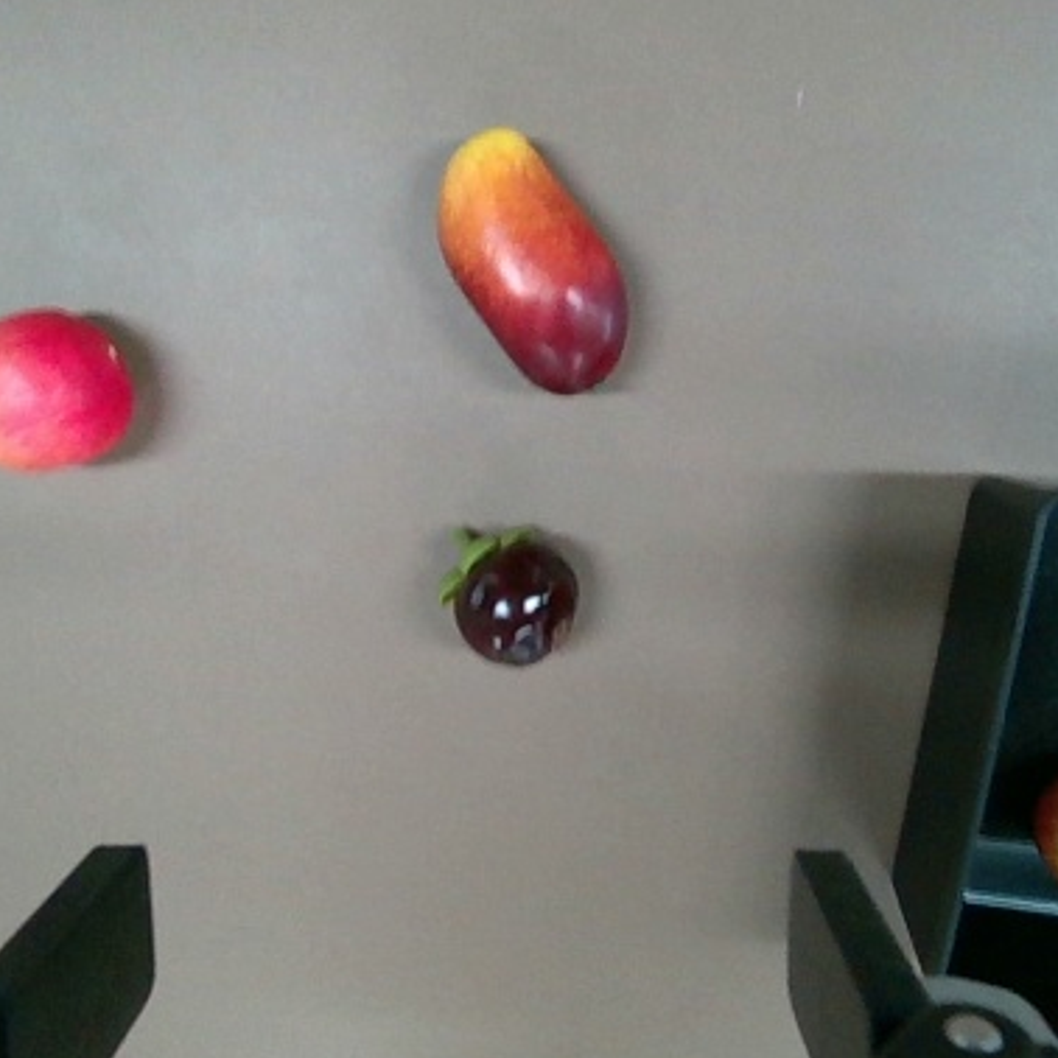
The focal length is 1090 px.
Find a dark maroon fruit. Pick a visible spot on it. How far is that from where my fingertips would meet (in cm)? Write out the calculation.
Where the fingertips would meet: at (469, 906), depth ~ 16.4 cm
Dark maroon fruit: at (513, 589), depth ~ 49.3 cm
Forward = object depth - fingertip depth = 49.3 - 16.4 = 32.9 cm
Right of the fingertips ~ -0.1 cm
Down from the fingertips ~ -2.0 cm
Total distance = sqrt(forward**2 + right**2 + down**2) = sqrt(32.9**2 + (-0.1)**2 + (-2.0)**2) = 33.0 cm
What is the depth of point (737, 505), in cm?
53.3
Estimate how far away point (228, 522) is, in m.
0.549
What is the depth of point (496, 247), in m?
0.463
